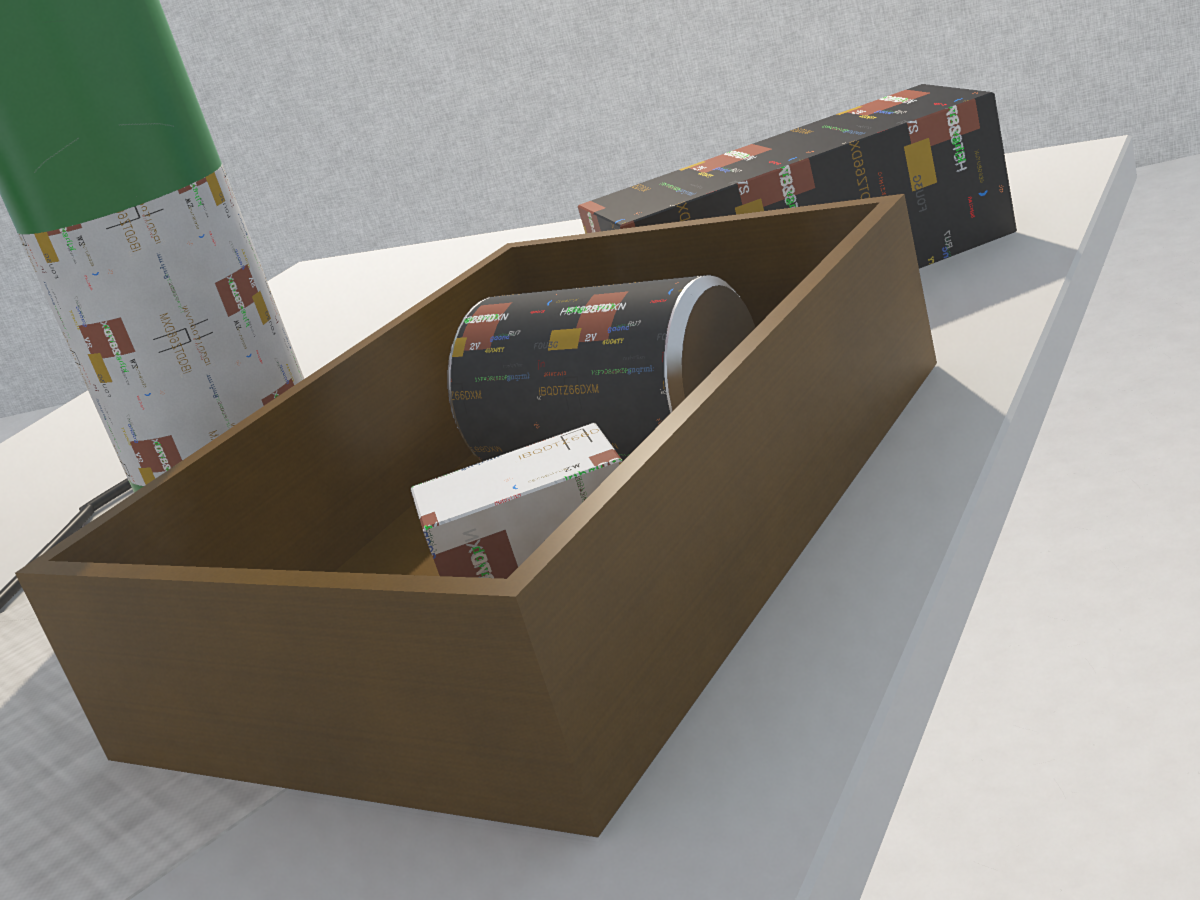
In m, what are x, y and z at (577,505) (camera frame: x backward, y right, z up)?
(-0.446, -0.007, -0.018)

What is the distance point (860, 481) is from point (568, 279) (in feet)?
0.660

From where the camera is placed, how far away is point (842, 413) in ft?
1.670

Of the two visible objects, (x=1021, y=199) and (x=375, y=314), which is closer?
(x=1021, y=199)

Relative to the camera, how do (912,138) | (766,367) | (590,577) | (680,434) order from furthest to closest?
(912,138)
(766,367)
(680,434)
(590,577)

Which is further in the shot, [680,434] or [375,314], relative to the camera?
[375,314]

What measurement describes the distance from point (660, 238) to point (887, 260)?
0.115m

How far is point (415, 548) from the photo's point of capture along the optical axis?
56.0 cm

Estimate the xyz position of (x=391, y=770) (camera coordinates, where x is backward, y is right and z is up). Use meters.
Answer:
(-0.401, -0.060, -0.092)

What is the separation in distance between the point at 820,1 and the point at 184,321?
3464 mm

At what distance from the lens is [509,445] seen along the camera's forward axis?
0.564 metres

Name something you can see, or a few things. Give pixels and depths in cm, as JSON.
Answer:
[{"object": "can", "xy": [588, 360], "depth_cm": 53.0}]

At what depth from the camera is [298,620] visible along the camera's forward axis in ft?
1.274

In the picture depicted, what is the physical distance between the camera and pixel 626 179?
13.252 ft

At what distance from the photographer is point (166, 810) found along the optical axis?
17.30 inches

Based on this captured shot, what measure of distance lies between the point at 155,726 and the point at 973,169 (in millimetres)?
474

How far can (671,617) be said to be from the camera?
40.3cm

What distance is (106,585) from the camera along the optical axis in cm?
42.7
